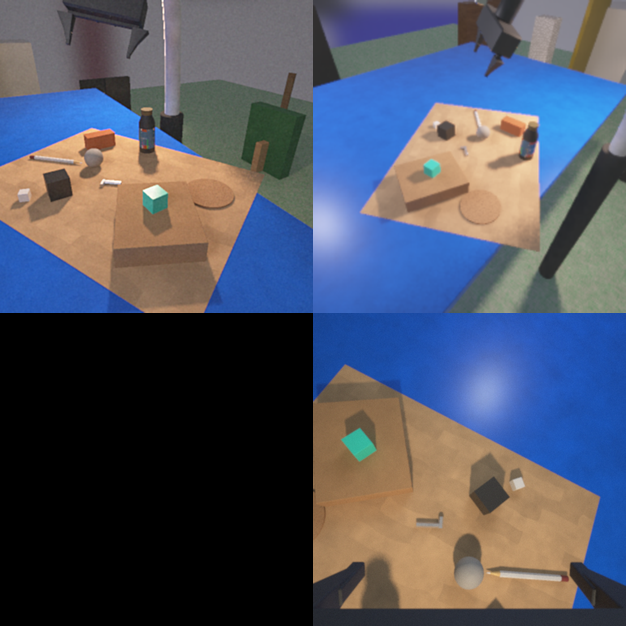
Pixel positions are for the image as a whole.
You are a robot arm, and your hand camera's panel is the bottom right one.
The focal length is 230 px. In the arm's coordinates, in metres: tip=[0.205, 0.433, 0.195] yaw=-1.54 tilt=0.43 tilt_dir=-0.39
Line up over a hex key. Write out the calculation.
Hex key: pixel (431, 524)
Where the gripper would land: (437, 545)
Gap right in the picture ≈ -0.011 m
Gap up in the picture ≈ 0.034 m
Picture right, in the arm's axes = (cos(yaw), sin(yaw)) = (cos(-1.54), sin(-1.54)) = (0.031, -1.000)
Picture up, in the arm's axes = (-sin(yaw), cos(yaw)) = (1.000, 0.031)
Move = gap right × picture right + gap up × picture up = -0.011 × (0.031, -1.000) + 0.034 × (1.000, 0.031) = (0.034, 0.012) m
Goal = tip + move = (0.205, 0.433) + (0.034, 0.012) = (0.239, 0.445) m
Distance to move = √(0.034² + 0.012²) = 0.036 m
Lined up to begin with (within 0.02 m)? 0.036 ≥ 0.02, so no
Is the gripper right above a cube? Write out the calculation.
Cube: pixel (489, 496)
Where the gripper would land: (437, 545)
Gap right in the picture ≈ 0.078 m
Gap up in the picture ≈ 0.077 m
Picture right, in the arm's axes = (cos(yaw), sin(yaw)) = (cos(-1.54), sin(-1.54)) = (0.031, -1.000)
Picture up, in the arm's axes = (-sin(yaw), cos(yaw)) = (1.000, 0.031)
Move = gap right × picture right + gap up × picture up = 0.078 × (0.031, -1.000) + 0.077 × (1.000, 0.031) = (0.079, -0.076) m
Goal = tip + move = (0.205, 0.433) + (0.079, -0.076) = (0.284, 0.357) m
Distance to move = √(0.079² + (-0.076)²) = 0.110 m
Lined up (within 0.02 m)? 0.110 ≥ 0.02, so no
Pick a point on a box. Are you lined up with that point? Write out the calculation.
Box: pixel (346, 470)
Where the gripper would land: (437, 545)
Gap right in the picture ≈ -0.143 m
Gap up in the picture ≈ 0.110 m
Picture right, in the arm's axes = (cos(yaw), sin(yaw)) = (cos(-1.54), sin(-1.54)) = (0.031, -1.000)
Picture up, in the arm's axes = (-sin(yaw), cos(yaw)) = (1.000, 0.031)
Move = gap right × picture right + gap up × picture up = -0.143 × (0.031, -1.000) + 0.110 × (1.000, 0.031) = (0.106, 0.146) m
Goal = tip + move = (0.205, 0.433) + (0.106, 0.146) = (0.311, 0.579) m
Distance to move = √(0.106² + 0.146²) = 0.180 m
Lined up (within 0.02 m)? 0.180 ≥ 0.02, so no
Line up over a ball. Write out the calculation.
Ball: pixel (468, 573)
Where the gripper would land: (437, 545)
Gap right in the picture ≈ 0.044 m
Gap up in the picture ≈ -0.036 m
Picture right, in the arm's axes = (cos(yaw), sin(yaw)) = (cos(-1.54), sin(-1.54)) = (0.031, -1.000)
Picture up, in the arm's axes = (-sin(yaw), cos(yaw)) = (1.000, 0.031)
Move = gap right × picture right + gap up × picture up = 0.044 × (0.031, -1.000) + (-0.036) × (1.000, 0.031) = (-0.035, -0.045) m
Goal = tip + move = (0.205, 0.433) + (-0.035, -0.045) = (0.170, 0.388) m
Distance to move = √((-0.035)² + (-0.045)²) = 0.057 m
Lined up to begin with (within 0.02 m)? 0.057 ≥ 0.02, so no
